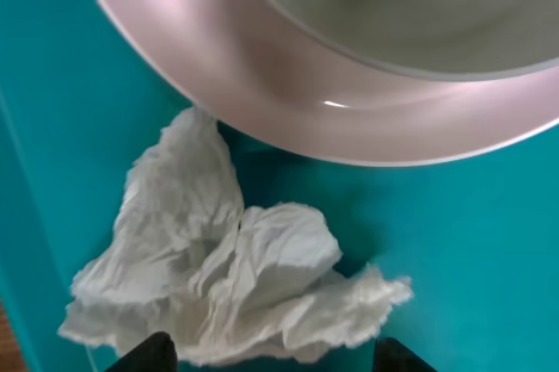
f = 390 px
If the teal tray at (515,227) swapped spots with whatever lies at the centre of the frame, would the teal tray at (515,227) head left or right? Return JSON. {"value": "left"}
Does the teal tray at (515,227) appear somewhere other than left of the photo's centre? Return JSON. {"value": "yes"}
